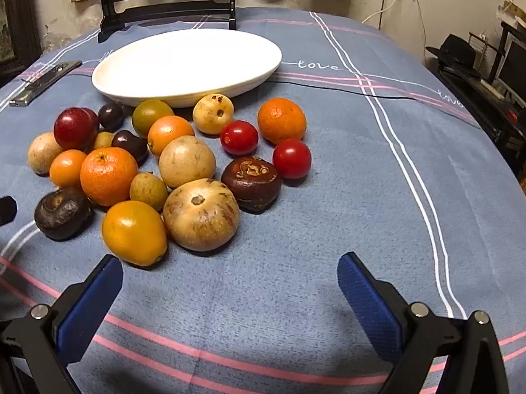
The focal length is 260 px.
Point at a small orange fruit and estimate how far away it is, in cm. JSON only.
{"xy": [282, 119], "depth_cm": 20.8}
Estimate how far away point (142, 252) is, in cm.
13.5
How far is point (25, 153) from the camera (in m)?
0.230
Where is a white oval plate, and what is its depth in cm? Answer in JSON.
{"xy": [176, 67], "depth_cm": 34.3}
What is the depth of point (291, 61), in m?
0.362
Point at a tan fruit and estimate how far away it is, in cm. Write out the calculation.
Pixel: (186, 160)
Endpoints: (159, 167), (212, 152)
Apparent span = sqrt((212 - 159)**2 + (167 - 152)**2) = 55 px
Physical span ~ 3.8 cm
Distance from the camera = focal length * physical span / apparent span = 260 * 3.8 / 55 = 18.0 cm
